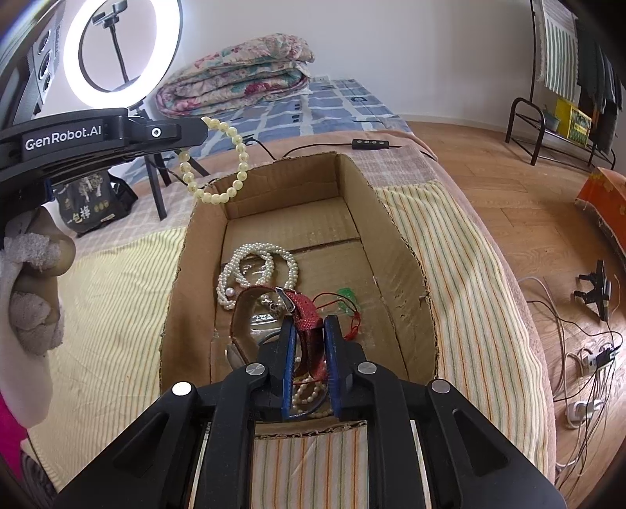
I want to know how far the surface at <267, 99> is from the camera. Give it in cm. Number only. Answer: 88.2
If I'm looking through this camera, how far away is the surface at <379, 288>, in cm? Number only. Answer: 20.3
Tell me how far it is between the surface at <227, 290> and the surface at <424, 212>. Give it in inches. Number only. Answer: 9.1
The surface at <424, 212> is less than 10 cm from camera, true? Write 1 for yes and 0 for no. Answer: 0
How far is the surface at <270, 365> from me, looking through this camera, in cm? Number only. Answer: 8.3
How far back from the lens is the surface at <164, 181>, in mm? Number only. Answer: 442
